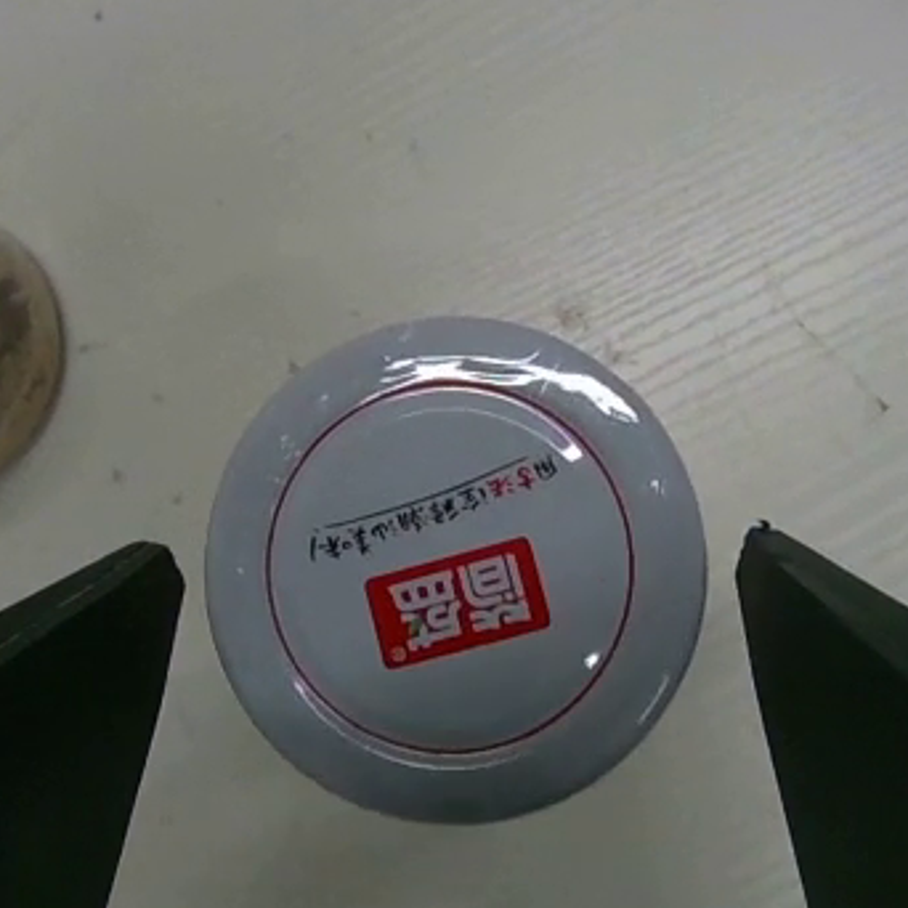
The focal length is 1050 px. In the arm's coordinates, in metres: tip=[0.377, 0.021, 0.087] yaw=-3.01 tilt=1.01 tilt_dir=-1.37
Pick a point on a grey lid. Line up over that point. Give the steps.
Grey lid: pixel (457, 643)
Going straight down, the gripper lands at: (455, 561)
Offset right in the image ≈ 0.004 m
Offset up in the image ≈ -0.011 m
Image right, in the arm's axes = (cos(yaw), sin(yaw)) = (cos(-3.01), sin(-3.01)) = (-0.991, -0.131)
Image up, in the arm's axes = (-sin(yaw), cos(yaw)) = (0.131, -0.991)
Move = offset right × image right + offset up × image up = 0.004 × (-0.991, -0.131) + (-0.011) × (0.131, -0.991) = (-0.005, 0.010) m
Goal = tip + move = (0.377, 0.021) + (-0.005, 0.010) = (0.372, 0.031) m
Length of the move = √((-0.005)² + 0.010²) = 0.011 m
Lined up to begin with (within 0.02 m)? 0.011 < 0.02, so yes
